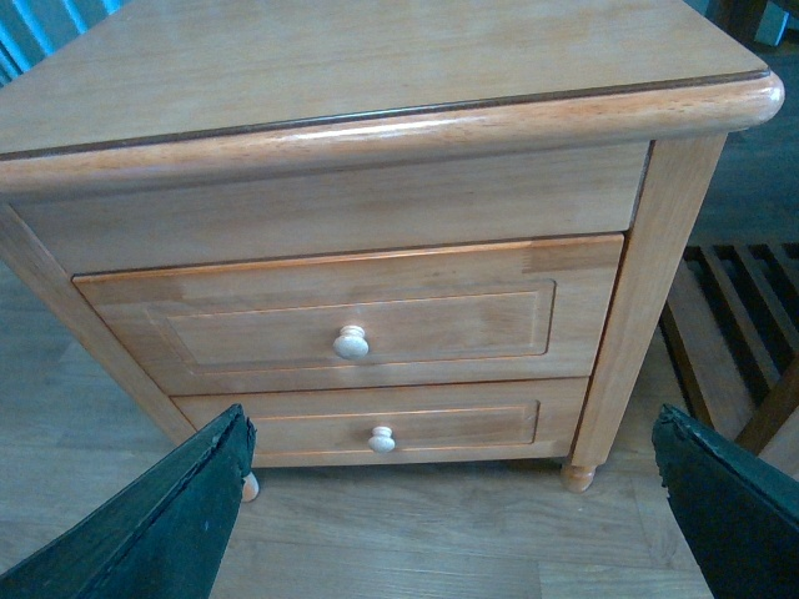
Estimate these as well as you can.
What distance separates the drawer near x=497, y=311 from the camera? 13.9 in.
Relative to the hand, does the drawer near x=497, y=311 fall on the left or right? Pretty sure it's right.
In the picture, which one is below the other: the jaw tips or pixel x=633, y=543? In the picture, pixel x=633, y=543 is below the jaw tips.
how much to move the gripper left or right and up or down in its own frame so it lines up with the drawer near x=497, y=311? It's 2.4 in to the right and 4.3 in down.
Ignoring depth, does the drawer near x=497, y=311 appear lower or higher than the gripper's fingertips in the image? In the image, the drawer near x=497, y=311 appears higher than the gripper's fingertips.
